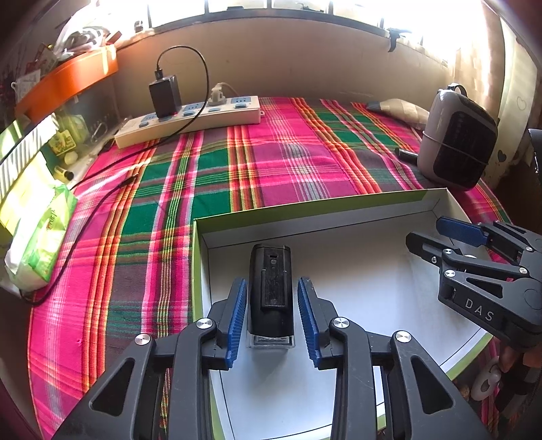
Distance from camera to point (340, 92) minus distance to point (115, 135): what is it?
6.3 inches
Distance of point (300, 110) relative to point (340, 92)?
7.7 inches
Out of point (300, 110) and point (221, 276), which is closer in?
point (221, 276)
Along the viewing direction, how far away is point (144, 328)?
4.6 inches
How far into the scene is point (364, 269), counting from the camera?
5.7 inches
